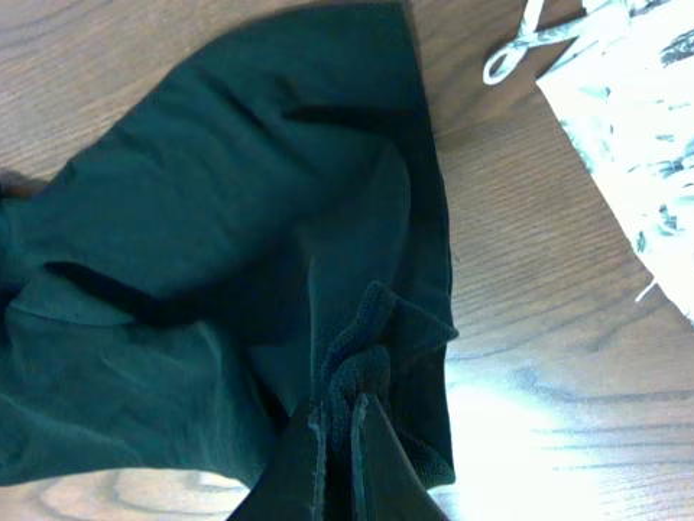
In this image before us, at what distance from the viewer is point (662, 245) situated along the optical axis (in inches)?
11.42

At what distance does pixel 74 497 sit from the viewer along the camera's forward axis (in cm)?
46.9

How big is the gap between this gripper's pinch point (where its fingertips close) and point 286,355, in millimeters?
279

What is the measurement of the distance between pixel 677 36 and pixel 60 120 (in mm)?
472

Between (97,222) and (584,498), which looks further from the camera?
(97,222)

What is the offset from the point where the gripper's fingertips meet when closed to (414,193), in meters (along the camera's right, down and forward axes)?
(0.050, -0.083, 0.246)

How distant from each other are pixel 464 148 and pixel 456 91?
0.040 metres

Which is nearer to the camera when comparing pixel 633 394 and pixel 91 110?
pixel 633 394

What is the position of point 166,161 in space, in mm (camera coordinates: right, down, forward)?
(-149, -82, 384)

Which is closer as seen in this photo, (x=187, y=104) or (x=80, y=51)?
(x=187, y=104)

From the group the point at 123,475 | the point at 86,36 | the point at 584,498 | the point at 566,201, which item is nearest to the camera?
the point at 566,201

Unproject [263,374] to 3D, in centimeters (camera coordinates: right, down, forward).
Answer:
(-6.6, 9.0, 37.3)

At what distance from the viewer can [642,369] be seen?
330 mm

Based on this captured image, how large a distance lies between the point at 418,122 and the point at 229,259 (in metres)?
0.184

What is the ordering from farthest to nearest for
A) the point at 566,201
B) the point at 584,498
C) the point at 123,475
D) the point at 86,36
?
the point at 123,475, the point at 86,36, the point at 584,498, the point at 566,201

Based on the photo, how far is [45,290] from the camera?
41.6 cm

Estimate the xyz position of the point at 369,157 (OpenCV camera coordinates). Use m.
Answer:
(0.016, -0.075, 0.342)

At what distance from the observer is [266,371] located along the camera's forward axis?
1.220ft

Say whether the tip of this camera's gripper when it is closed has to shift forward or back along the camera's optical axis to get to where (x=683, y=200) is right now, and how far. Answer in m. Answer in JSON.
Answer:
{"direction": "forward", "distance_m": 0.182}

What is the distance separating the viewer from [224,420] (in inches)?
14.48

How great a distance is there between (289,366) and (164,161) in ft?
0.647

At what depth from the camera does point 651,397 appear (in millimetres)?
331

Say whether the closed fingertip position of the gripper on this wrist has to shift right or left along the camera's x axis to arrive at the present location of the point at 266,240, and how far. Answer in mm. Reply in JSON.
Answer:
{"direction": "left", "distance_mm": 62}

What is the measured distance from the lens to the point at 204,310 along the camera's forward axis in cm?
39.0

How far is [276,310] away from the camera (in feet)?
1.217

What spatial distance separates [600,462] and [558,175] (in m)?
0.211

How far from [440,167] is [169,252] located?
23.2 centimetres
